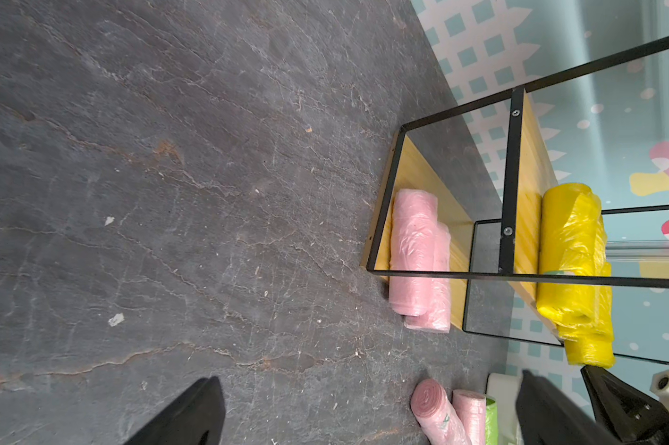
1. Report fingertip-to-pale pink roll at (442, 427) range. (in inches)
15.8
